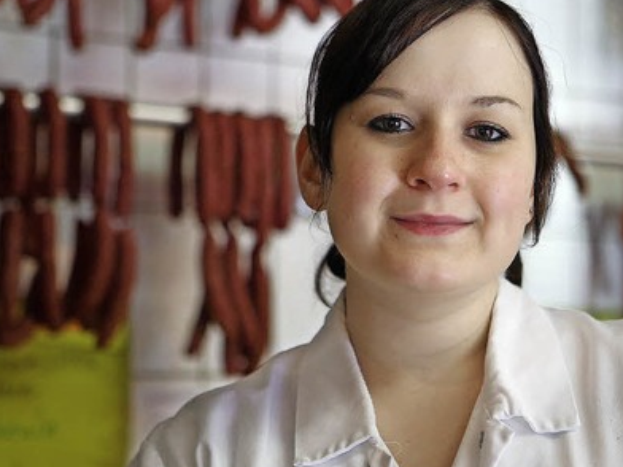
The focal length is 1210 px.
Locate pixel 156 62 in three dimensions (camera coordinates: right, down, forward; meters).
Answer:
(-0.38, -0.42, 3.02)

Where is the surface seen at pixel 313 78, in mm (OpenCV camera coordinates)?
(3, -186, 1456)

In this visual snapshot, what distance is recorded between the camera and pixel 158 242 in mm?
2983

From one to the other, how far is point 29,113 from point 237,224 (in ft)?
1.72

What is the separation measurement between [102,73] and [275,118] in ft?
1.74

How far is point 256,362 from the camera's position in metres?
2.66

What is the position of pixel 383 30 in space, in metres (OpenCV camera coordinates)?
(0.08, -0.21, 1.28)

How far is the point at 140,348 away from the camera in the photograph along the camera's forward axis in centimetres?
296

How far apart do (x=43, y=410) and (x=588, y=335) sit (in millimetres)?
1713

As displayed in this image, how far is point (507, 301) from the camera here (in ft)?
4.78

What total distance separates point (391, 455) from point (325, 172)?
33cm

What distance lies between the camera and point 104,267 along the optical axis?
8.23 feet

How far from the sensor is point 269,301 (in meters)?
2.73

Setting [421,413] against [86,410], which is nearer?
[421,413]

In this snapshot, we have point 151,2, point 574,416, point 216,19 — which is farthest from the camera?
point 216,19

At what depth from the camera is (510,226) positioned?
126 cm

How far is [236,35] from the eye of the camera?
2753 mm

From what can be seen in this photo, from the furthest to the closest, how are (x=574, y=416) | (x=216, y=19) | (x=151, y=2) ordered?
(x=216, y=19), (x=151, y=2), (x=574, y=416)

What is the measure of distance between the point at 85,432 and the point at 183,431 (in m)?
1.47

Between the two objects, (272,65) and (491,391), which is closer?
(491,391)

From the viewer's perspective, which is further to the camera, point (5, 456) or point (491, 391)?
point (5, 456)

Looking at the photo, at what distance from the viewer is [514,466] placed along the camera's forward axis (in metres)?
1.34

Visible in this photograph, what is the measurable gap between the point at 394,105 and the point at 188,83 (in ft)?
6.03
